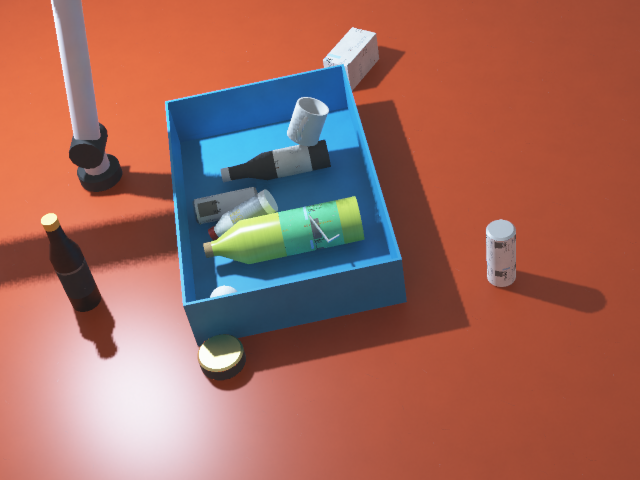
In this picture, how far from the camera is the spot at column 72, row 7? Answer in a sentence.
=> The camera is separated from the spot at column 72, row 7 by 1.95 m.
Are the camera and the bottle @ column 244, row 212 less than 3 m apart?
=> Yes
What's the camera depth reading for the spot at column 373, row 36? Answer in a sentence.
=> Seen from the camera, the spot at column 373, row 36 lies at a depth of 2.40 m.
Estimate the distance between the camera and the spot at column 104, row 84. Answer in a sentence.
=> The spot at column 104, row 84 lies at roughly 2.54 m from the camera.
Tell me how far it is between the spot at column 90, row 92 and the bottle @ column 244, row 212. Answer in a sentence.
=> Going straight from the spot at column 90, row 92 to the bottle @ column 244, row 212 covers 0.40 m.
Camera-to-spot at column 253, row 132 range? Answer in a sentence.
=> The spot at column 253, row 132 has a depth from the camera of 2.33 m.
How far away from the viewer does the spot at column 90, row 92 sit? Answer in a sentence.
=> The spot at column 90, row 92 is at a depth of 2.11 m.
